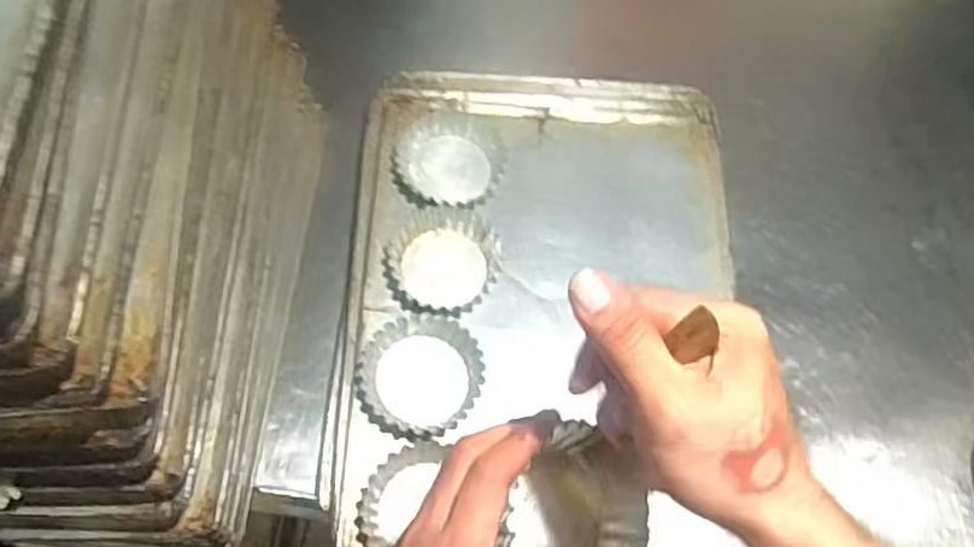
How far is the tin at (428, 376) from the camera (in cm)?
60.3
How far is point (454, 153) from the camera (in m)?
0.679
